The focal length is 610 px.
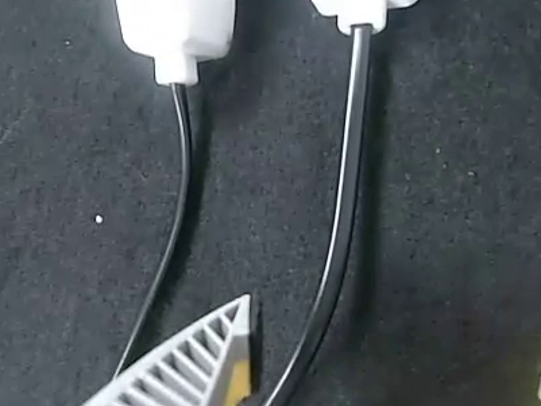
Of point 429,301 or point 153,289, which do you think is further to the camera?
point 153,289

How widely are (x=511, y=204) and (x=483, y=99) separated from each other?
2.7 cm

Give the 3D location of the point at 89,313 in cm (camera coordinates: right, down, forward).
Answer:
(-5.1, 3.2, 17.5)

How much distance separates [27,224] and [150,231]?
0.140 feet

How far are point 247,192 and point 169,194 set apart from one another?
0.02 meters

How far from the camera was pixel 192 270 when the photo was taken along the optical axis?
16.7cm

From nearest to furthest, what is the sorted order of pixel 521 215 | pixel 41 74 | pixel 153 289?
pixel 521 215 < pixel 153 289 < pixel 41 74

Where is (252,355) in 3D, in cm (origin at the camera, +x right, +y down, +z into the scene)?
(-0.3, 3.0, 11.9)

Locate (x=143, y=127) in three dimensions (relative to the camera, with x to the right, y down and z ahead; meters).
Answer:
(-0.037, -0.022, 0.182)

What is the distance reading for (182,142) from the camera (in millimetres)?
172

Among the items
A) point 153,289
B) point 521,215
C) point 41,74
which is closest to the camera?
point 521,215

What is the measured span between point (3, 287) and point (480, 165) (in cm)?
14.2

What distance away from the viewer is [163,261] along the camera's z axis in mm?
168

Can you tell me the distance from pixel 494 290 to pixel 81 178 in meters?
0.12

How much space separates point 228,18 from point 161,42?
2.0 centimetres

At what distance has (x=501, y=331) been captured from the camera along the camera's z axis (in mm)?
135

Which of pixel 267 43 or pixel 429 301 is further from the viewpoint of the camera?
pixel 267 43

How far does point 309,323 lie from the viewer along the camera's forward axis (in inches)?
5.89

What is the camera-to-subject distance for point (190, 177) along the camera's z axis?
173mm

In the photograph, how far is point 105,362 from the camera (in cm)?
17.0

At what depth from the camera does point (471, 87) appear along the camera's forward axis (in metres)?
0.15

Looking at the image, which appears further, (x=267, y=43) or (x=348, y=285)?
(x=267, y=43)

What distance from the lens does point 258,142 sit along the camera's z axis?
0.17 metres
